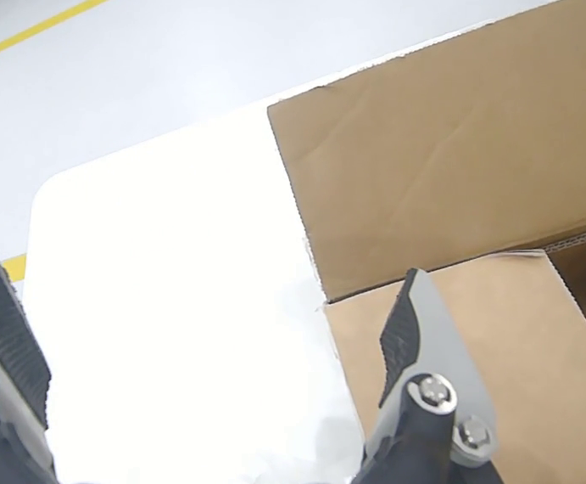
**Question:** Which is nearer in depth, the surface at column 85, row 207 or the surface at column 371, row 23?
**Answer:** the surface at column 85, row 207

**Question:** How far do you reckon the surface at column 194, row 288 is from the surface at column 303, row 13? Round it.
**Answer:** 59 in

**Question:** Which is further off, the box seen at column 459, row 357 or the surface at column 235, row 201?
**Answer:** the surface at column 235, row 201

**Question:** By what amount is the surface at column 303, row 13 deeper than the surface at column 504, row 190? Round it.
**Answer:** 53 in

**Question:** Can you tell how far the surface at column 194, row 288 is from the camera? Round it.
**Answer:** 17 in

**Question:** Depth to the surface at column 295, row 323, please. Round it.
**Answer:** 16 in

